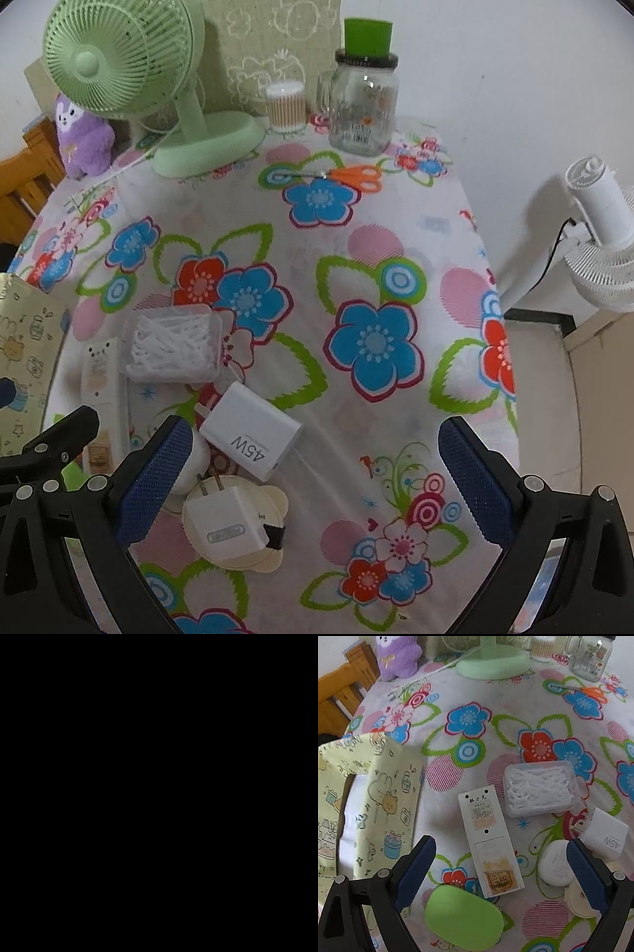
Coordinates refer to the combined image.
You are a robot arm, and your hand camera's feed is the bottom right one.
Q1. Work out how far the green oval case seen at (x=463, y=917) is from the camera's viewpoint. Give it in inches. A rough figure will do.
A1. 6 in

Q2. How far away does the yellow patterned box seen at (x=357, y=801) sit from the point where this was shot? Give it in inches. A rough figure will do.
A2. 8 in

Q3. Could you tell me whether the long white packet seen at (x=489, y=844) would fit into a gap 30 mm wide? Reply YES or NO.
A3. NO

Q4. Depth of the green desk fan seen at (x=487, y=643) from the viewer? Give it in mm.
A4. 271 mm

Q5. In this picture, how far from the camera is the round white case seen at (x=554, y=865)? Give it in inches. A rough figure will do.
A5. 7 in

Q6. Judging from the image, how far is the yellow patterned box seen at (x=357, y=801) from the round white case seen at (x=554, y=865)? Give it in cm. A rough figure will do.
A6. 29 cm

